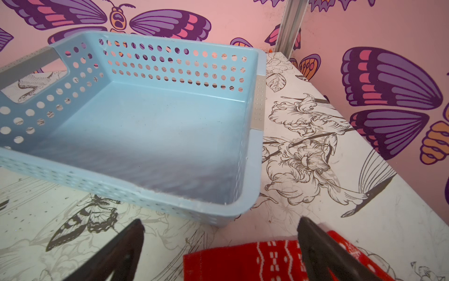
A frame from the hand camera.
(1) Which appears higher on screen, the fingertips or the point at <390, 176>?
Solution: the point at <390, 176>
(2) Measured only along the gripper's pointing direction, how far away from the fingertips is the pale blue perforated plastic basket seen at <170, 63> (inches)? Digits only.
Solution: 8.9
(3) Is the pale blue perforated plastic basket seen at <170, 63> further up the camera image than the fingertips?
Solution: yes
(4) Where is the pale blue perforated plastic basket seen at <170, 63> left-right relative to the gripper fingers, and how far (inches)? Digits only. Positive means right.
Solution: -3.4
